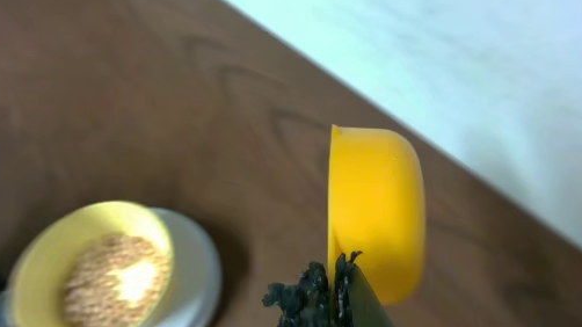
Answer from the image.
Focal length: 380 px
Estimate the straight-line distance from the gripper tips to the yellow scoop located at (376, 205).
1.3 inches

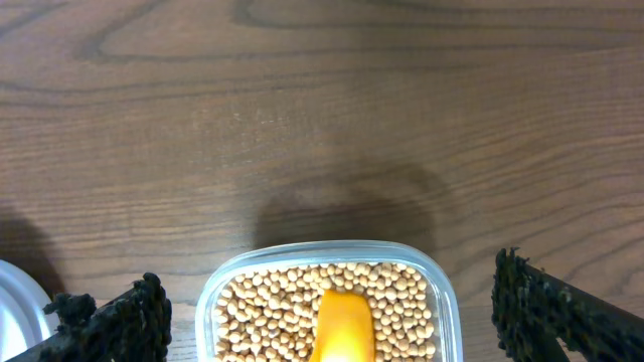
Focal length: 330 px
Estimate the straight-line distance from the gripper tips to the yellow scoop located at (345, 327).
4.4 inches

